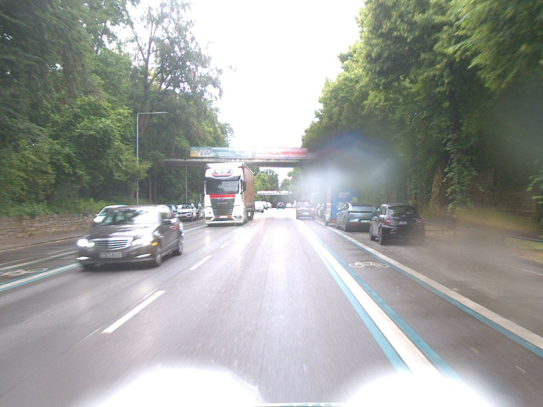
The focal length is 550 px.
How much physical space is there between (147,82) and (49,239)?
2582 centimetres

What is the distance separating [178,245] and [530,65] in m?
10.7

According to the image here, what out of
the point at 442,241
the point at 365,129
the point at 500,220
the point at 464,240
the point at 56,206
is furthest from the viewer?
the point at 365,129

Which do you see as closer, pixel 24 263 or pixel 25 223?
pixel 24 263

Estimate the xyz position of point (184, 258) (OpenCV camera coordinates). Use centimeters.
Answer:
(-238, 145, 1515)

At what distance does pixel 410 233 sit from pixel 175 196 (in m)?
53.5

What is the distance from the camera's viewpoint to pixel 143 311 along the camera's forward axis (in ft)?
25.4

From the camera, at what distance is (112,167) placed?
3316cm

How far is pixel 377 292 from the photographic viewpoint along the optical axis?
9.37 m

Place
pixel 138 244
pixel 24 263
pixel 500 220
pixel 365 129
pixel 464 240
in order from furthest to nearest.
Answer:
pixel 365 129, pixel 500 220, pixel 464 240, pixel 24 263, pixel 138 244

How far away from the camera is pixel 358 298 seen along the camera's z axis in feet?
28.8

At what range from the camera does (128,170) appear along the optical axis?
4104cm

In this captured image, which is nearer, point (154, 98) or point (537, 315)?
point (537, 315)

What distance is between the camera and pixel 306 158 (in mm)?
51506

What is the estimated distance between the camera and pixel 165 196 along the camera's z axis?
212 ft

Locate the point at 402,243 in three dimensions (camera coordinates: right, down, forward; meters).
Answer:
(5.11, 1.49, 21.21)

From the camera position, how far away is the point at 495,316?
7.48m

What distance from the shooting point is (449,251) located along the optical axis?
17.6 metres

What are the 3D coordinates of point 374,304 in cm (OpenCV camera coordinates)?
(157, 147, 830)

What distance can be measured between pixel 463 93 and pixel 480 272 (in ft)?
37.1

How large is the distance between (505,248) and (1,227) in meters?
19.8

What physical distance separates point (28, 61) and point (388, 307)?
14.2 meters

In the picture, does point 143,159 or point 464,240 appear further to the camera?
point 143,159
